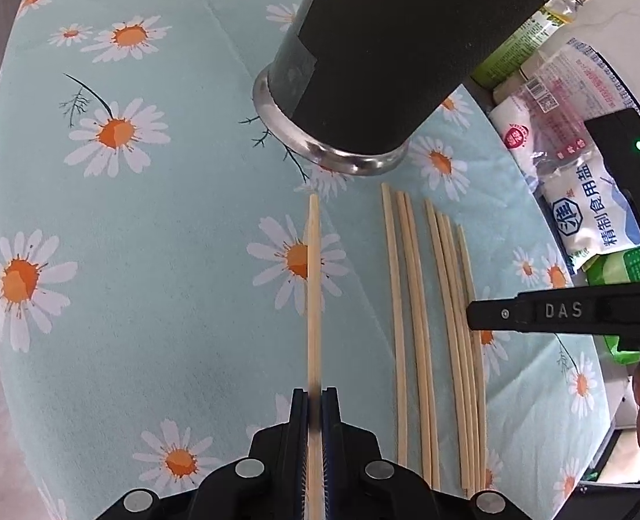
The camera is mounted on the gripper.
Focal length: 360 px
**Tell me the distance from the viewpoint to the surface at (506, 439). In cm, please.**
Around 20.3 centimeters.

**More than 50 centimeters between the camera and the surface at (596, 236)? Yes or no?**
no

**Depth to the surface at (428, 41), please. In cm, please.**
About 14.1 centimeters from the camera.

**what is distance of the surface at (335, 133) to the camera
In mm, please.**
Maybe 207 millimeters.

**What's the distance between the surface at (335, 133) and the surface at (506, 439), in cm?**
Estimated: 23.2 centimeters.

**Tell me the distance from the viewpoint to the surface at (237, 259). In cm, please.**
I'd estimate 17.7 centimeters.

